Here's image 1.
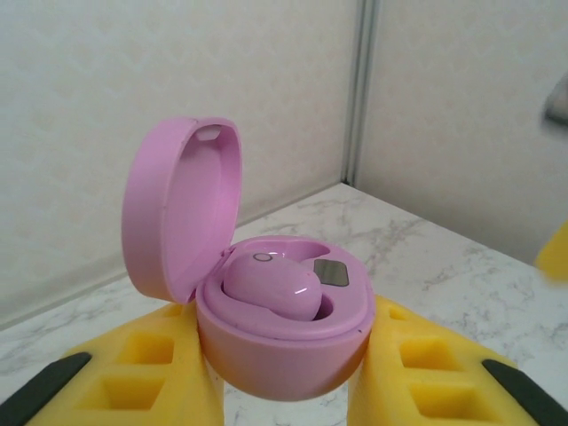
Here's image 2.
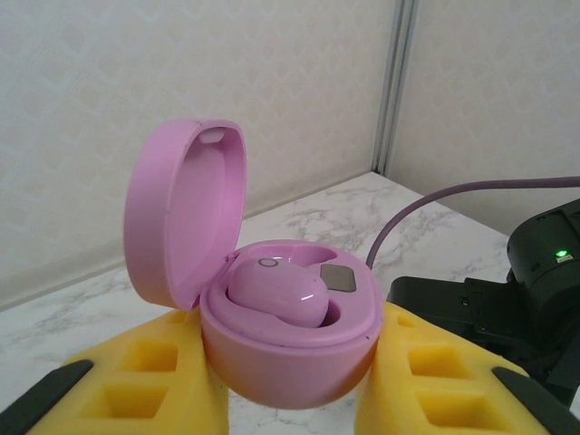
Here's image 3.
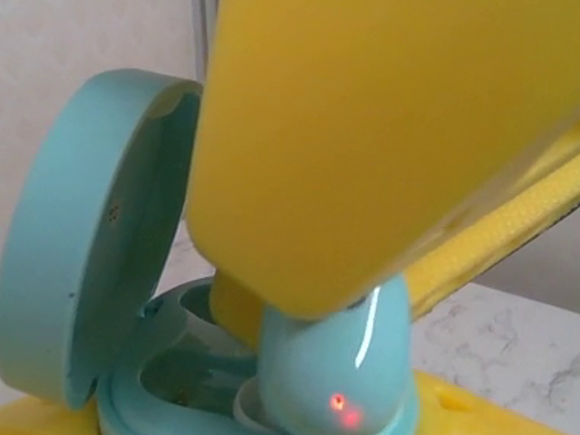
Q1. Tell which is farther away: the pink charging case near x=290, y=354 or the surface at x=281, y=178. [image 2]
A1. the surface at x=281, y=178

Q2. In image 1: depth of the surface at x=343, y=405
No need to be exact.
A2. 39 cm

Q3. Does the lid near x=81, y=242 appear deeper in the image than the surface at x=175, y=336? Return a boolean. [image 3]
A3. false

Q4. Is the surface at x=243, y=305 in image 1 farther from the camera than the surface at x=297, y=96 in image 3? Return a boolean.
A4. true

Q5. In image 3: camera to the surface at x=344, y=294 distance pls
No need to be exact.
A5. 5 cm

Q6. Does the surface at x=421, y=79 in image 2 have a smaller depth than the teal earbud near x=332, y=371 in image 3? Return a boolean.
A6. false

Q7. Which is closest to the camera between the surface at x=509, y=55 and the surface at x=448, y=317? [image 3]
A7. the surface at x=509, y=55

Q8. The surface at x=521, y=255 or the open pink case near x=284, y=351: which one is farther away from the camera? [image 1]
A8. the surface at x=521, y=255

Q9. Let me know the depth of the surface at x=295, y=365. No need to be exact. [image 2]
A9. 7 cm

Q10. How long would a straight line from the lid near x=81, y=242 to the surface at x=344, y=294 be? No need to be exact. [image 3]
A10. 2 cm

